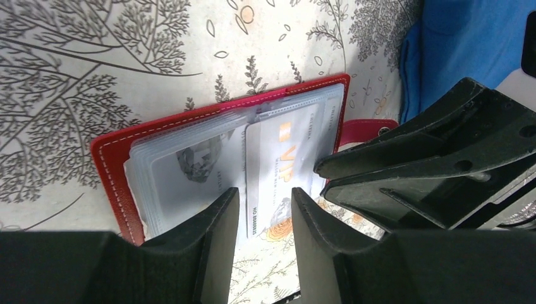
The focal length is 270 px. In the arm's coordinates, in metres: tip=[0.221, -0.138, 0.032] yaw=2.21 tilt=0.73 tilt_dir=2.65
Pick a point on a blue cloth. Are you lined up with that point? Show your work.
Blue cloth: at (464, 39)
Spot straight below the gripper: (253, 178)
Error right in the picture ≈ 0.191 m
Error up in the picture ≈ 0.057 m
Picture right, in the arm's axes = (cos(yaw), sin(yaw)) = (cos(2.21), sin(2.21)) = (-0.597, 0.803)
Picture up, in the arm's axes = (-sin(yaw), cos(yaw)) = (-0.803, -0.597)
Move = error right × picture right + error up × picture up = 0.191 × (-0.597, 0.803) + 0.057 × (-0.803, -0.597) = (-0.160, 0.119) m
New position = tip + move = (0.221, -0.138) + (-0.160, 0.119) = (0.061, -0.019) m
Length of the move = √((-0.160)² + 0.119²) = 0.199 m
Lined up (within 0.02 m)? 0.199 ≥ 0.02, so no
